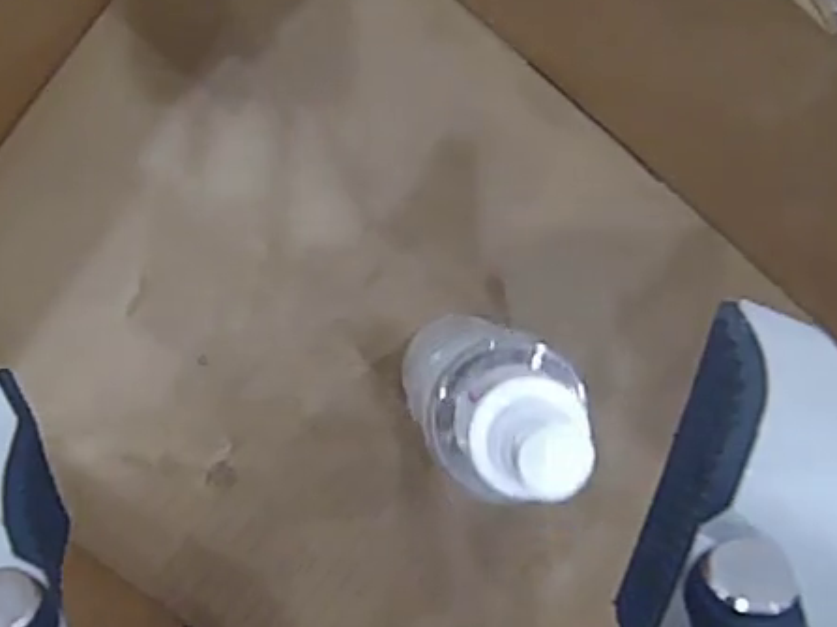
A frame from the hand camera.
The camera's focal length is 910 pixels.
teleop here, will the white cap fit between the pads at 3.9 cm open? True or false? True
